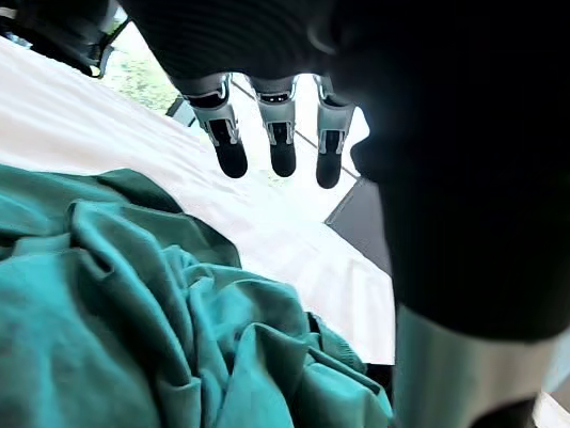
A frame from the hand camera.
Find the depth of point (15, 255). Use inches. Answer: 5 inches
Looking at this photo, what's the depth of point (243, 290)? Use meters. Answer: 0.20 meters
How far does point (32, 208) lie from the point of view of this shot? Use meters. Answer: 0.18 meters
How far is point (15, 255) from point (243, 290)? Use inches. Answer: 4 inches
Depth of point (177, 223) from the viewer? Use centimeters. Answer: 25 centimeters
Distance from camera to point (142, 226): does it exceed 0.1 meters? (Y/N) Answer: Y
